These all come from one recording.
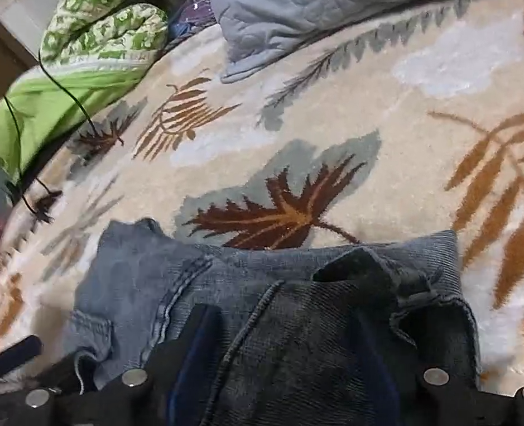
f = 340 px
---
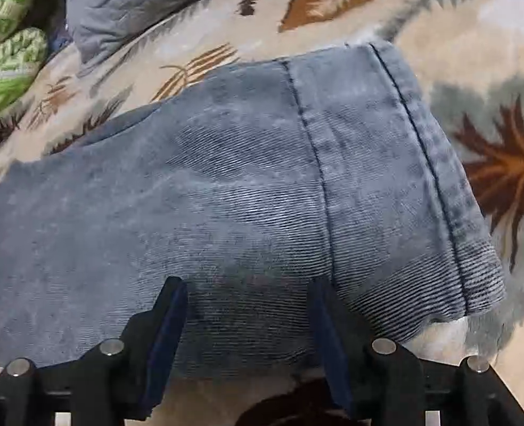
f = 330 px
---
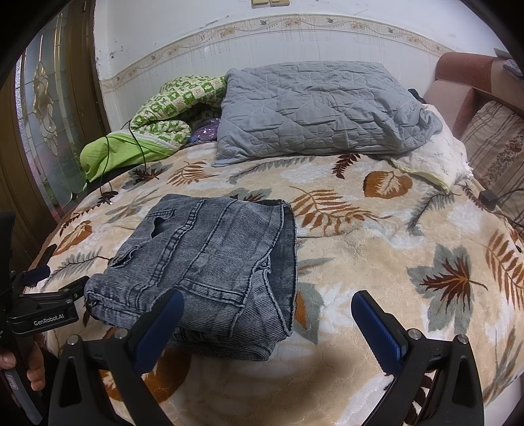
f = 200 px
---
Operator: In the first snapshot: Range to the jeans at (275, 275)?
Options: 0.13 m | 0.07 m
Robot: 0.13 m
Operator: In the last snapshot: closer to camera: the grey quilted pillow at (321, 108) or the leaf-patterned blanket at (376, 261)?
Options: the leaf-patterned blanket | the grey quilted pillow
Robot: the leaf-patterned blanket
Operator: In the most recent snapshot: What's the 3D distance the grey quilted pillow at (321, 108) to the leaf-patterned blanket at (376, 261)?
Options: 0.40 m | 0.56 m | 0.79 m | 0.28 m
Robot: 0.40 m
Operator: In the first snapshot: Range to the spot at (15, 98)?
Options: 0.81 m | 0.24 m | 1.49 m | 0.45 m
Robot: 0.45 m
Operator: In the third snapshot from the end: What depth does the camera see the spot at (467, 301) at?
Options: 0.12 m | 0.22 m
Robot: 0.12 m
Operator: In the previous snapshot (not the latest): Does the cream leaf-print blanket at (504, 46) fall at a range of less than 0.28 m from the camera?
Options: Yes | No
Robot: Yes
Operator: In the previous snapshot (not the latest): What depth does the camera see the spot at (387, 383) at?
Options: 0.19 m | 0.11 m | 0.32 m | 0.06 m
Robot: 0.06 m
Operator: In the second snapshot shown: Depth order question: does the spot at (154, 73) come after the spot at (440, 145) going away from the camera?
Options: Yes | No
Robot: Yes
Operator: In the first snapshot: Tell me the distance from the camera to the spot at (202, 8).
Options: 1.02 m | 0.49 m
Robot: 0.49 m
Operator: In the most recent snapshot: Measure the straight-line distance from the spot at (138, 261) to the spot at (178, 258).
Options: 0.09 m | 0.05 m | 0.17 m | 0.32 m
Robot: 0.05 m
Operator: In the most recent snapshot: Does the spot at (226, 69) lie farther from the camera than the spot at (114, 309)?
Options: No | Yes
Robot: Yes
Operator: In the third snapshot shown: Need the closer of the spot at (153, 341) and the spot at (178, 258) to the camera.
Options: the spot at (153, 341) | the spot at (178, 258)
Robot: the spot at (153, 341)
